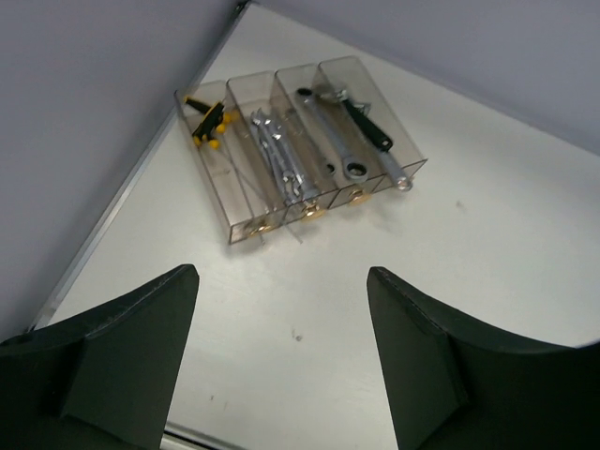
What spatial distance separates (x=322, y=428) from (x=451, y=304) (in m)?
0.255

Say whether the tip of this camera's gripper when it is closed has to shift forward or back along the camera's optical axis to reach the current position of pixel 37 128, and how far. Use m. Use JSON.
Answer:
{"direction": "forward", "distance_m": 0.197}

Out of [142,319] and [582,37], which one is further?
[582,37]

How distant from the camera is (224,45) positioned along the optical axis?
644 mm

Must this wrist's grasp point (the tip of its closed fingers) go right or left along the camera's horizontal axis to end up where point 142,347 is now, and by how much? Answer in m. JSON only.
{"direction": "left", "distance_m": 0.036}

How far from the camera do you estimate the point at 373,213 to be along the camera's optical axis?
1.873 feet

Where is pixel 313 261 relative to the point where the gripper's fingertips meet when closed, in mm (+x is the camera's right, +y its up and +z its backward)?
(30, -26, -370)

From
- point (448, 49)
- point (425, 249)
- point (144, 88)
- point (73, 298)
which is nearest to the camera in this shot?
point (73, 298)

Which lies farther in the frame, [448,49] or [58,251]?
[448,49]

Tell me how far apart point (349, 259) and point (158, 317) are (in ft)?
1.441

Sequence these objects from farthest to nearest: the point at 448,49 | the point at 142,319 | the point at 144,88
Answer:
1. the point at 448,49
2. the point at 144,88
3. the point at 142,319

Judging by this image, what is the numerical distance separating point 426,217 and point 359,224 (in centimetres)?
11.7

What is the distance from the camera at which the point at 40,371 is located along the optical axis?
5.9cm

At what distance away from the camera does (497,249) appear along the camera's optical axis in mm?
591

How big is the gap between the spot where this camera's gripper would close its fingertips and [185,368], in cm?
34.4

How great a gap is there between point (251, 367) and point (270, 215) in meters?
0.190

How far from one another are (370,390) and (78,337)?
0.456 metres

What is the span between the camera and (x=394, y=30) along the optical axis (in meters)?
0.674

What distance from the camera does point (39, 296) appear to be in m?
0.438

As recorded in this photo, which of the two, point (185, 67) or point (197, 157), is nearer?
point (197, 157)

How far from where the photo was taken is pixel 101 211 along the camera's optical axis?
0.500 meters

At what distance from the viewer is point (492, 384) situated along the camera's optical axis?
58mm

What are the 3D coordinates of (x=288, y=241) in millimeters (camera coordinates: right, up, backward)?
(-11, -15, -523)

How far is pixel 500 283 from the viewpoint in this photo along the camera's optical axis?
56.7 centimetres

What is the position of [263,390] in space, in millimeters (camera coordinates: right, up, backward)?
(-39, -193, -442)

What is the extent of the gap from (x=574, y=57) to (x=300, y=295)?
2.015 feet

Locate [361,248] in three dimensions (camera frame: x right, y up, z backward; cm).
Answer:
(9.6, -2.6, -54.2)
